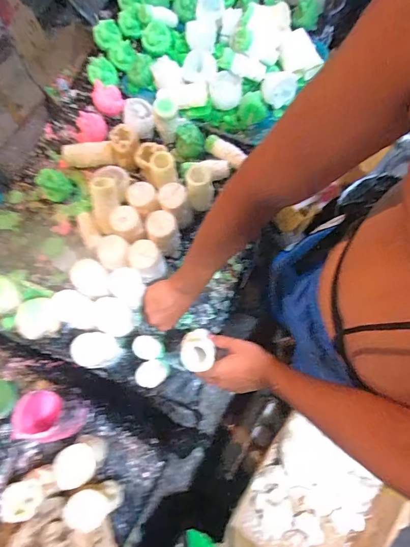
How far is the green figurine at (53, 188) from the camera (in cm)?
78.2
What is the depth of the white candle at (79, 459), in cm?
62.2
